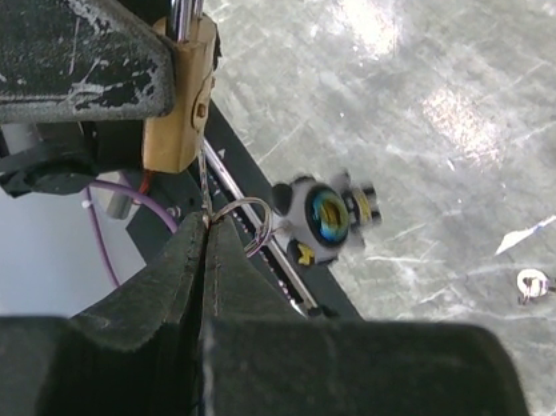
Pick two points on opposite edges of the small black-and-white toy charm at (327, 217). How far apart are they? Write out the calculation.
Physical span ≈ 2.6 cm
Endpoints: (319, 181), (337, 258)
Apparent span = √((337 − 319)² + (258 − 181)²) = 79 px
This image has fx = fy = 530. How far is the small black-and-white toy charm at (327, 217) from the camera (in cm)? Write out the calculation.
Distance from the camera = focal length × physical span / apparent span = 530 × 2.6 / 79 = 17.4 cm
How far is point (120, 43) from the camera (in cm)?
9.1
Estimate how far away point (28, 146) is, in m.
0.365
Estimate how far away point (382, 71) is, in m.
0.330
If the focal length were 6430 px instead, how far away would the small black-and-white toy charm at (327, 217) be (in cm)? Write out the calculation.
Distance from the camera = focal length × physical span / apparent span = 6430 × 2.6 / 79 = 211.6 cm
